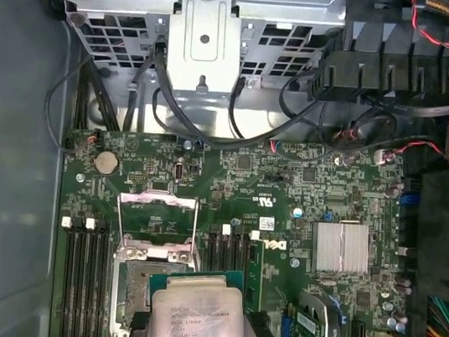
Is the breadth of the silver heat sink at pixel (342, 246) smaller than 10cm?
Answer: Yes
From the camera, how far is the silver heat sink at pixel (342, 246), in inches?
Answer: 11.1
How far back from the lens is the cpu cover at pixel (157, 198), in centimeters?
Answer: 25.6
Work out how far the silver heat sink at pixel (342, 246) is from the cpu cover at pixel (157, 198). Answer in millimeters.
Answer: 163
